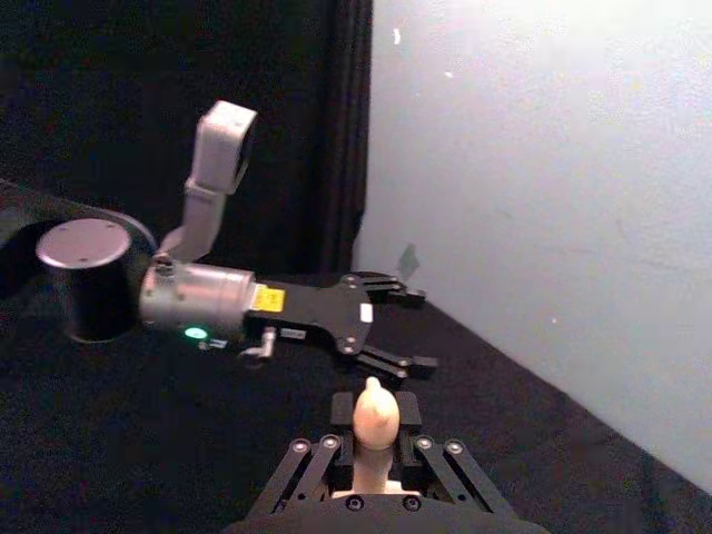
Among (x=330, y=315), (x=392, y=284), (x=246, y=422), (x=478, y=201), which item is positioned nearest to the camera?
(x=330, y=315)

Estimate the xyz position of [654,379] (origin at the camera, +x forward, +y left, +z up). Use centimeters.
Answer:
(42.1, -29.2, -10.9)

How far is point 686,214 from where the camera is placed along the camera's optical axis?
38.9 centimetres

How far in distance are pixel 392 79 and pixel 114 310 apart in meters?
0.698

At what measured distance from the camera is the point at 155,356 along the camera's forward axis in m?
0.523

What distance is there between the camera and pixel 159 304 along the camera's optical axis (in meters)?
0.315

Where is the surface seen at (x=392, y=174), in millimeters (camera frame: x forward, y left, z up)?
(861, -76, 183)

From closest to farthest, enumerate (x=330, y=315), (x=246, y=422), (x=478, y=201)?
(x=330, y=315)
(x=246, y=422)
(x=478, y=201)

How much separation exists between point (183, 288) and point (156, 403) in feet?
0.611

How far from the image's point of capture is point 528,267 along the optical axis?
558 millimetres

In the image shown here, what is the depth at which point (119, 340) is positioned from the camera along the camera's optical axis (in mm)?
546

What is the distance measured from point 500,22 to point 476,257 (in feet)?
1.050

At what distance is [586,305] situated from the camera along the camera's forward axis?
486 mm

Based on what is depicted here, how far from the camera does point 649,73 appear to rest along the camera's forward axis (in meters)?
0.412

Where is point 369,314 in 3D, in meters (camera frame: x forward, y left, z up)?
(0.347, -0.013, -0.037)

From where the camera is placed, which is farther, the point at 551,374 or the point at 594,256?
the point at 551,374

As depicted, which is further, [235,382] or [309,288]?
[235,382]

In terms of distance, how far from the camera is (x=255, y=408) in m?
0.449

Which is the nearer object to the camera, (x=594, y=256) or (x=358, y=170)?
(x=594, y=256)

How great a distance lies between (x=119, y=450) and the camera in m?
0.371

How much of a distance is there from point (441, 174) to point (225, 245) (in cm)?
46.8

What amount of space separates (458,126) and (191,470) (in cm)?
57.5

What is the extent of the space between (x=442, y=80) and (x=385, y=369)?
21.58 inches
